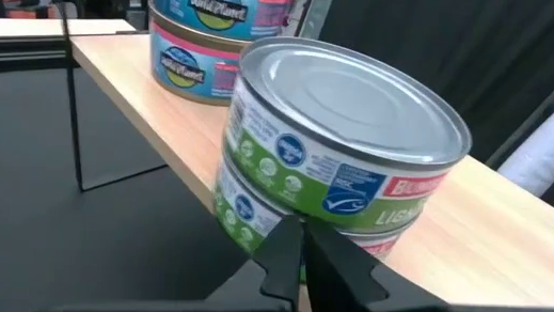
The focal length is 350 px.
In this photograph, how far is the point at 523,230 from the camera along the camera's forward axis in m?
0.189

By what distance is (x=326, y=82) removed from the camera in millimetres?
135

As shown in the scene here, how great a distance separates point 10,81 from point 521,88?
43.81 inches

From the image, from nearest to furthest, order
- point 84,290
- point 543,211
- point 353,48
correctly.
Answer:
point 543,211, point 84,290, point 353,48

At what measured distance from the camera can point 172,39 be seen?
0.639ft

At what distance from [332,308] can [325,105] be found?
69 millimetres

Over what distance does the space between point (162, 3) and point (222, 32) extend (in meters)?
0.036

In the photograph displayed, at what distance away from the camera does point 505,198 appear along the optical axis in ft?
0.695

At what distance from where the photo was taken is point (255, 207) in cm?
12.5

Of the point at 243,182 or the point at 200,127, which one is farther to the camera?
the point at 200,127

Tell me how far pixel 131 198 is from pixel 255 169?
24.9 centimetres

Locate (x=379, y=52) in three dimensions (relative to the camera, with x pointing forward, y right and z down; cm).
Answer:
(109.8, 31.9, -32.0)

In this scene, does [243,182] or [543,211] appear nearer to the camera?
[243,182]

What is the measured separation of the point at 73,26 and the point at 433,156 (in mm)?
647

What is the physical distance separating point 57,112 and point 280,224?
396 millimetres

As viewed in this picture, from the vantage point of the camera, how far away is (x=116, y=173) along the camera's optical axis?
345mm

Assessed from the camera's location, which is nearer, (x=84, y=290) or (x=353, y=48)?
(x=84, y=290)

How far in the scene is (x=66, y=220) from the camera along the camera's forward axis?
0.946ft

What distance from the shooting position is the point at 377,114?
12.5cm

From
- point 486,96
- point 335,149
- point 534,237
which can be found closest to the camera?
point 335,149

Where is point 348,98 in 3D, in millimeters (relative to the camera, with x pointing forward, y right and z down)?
(130, 26, -21)

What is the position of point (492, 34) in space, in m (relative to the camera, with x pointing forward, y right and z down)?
(0.895, 0.546, -0.306)

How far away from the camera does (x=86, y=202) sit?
0.309 metres
